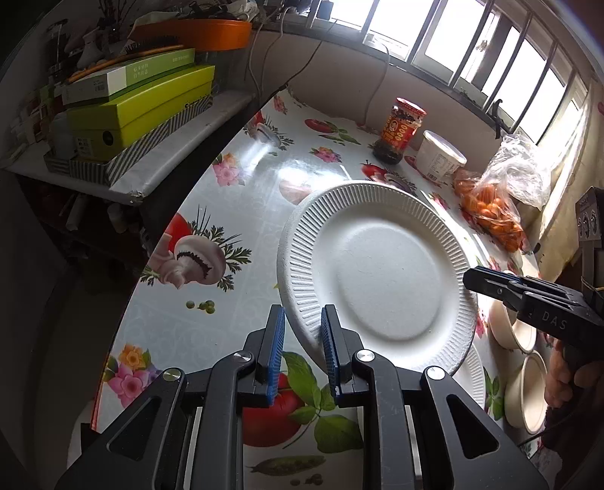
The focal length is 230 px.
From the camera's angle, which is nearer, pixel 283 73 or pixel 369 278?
pixel 369 278

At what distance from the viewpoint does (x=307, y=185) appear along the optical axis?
305 millimetres

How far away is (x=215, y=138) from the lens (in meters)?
0.41

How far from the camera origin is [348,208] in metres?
0.18

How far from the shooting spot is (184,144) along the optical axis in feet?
1.04

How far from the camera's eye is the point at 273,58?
43.9cm

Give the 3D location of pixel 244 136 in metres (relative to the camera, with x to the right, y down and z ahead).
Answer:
(-0.082, -0.173, 0.306)

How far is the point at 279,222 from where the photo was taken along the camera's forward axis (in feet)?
0.84

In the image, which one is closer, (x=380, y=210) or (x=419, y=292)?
(x=419, y=292)

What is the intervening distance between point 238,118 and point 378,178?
1.199 ft

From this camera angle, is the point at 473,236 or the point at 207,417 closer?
the point at 207,417

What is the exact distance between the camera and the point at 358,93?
1.619ft

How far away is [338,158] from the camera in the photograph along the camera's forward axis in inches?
14.90

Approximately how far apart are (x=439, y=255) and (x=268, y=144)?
0.30m

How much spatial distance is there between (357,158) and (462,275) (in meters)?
0.30

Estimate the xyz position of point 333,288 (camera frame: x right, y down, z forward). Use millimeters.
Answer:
(21, 23, 148)

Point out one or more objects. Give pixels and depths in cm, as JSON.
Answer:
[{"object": "white ribbed paper plate", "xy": [381, 271], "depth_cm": 16.5}, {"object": "flowered tablecloth", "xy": [227, 211], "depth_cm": 24.5}]

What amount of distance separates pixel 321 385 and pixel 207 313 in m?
0.11
